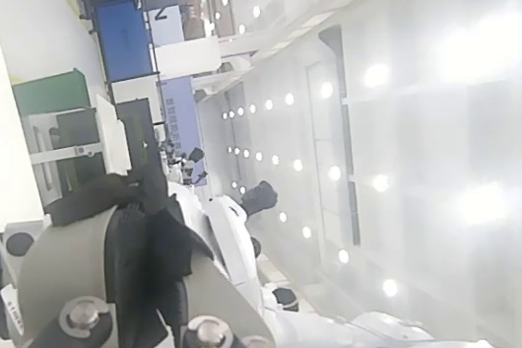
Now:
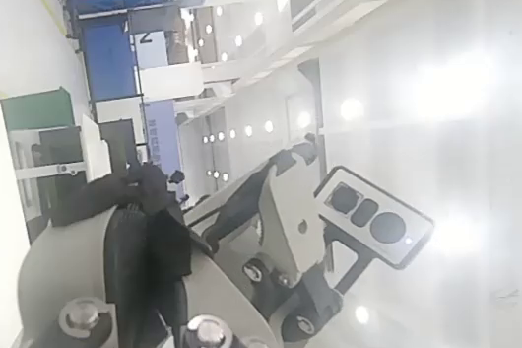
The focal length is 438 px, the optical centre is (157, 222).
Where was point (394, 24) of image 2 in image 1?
out of view
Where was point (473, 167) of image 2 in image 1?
[505, 130]
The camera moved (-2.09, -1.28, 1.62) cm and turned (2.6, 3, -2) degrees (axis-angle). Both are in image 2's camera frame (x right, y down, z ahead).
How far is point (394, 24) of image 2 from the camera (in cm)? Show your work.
Match in image 1: out of view, so can't triangulate
Depth ≈ 506.0 cm
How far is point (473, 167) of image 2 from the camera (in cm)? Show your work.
Match in image 1: (505, 130)
Lens distortion: small
With the camera's turn undone = (505, 130) rotated by (-2.6, -3, 2) degrees = (469, 165)
Shift in x = 469 - 473 = -4 px, too small to triangulate
Depth ≈ 440.5 cm
